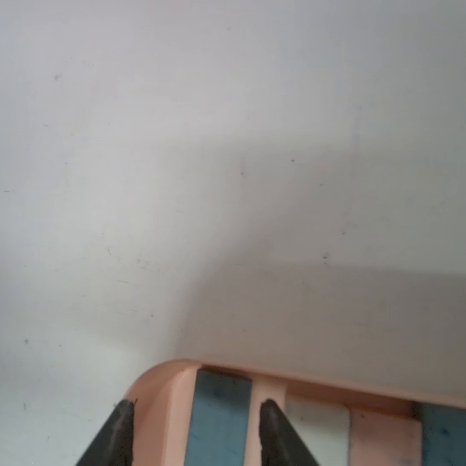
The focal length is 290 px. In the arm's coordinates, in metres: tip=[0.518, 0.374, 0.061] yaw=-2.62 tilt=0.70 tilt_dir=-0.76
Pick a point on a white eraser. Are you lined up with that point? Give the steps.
White eraser: at (318, 438)
Going straight down, the gripper lands at: (214, 392)
Offset right in the picture ≈ 0.041 m
Offset up in the picture ≈ -0.014 m
Picture right, in the arm's axes = (cos(yaw), sin(yaw)) = (cos(-2.62), sin(-2.62)) = (-0.867, -0.498)
Picture up, in the arm's axes = (-sin(yaw), cos(yaw)) = (0.498, -0.867)
Move = offset right * picture right + offset up * picture up = 0.041 * (-0.867, -0.498) + (-0.014) * (0.498, -0.867) = (-0.043, -0.008) m
Target = tip + move = (0.518, 0.374) + (-0.043, -0.008) = (0.475, 0.366) m
Length of the move = sqrt((-0.043)^2 + (-0.008)^2) = 0.044 m
Lined up (within 0.02 m)? 0.044 >= 0.02, so no
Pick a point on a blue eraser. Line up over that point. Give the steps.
Blue eraser: at (217, 433)
Going straight down, the gripper lands at: (214, 392)
Offset right in the picture ≈ 0.001 m
Offset up in the picture ≈ -0.016 m
Picture right, in the arm's axes = (cos(yaw), sin(yaw)) = (cos(-2.62), sin(-2.62)) = (-0.867, -0.498)
Picture up, in the arm's axes = (-sin(yaw), cos(yaw)) = (0.498, -0.867)
Move = offset right * picture right + offset up * picture up = 0.001 * (-0.867, -0.498) + (-0.016) * (0.498, -0.867) = (-0.009, 0.013) m
Target = tip + move = (0.518, 0.374) + (-0.009, 0.013) = (0.509, 0.387) m
Length of the move = sqrt((-0.009)^2 + 0.013^2) = 0.016 m
Lined up to begin with (within 0.02 m)? 0.016 < 0.02, so yes
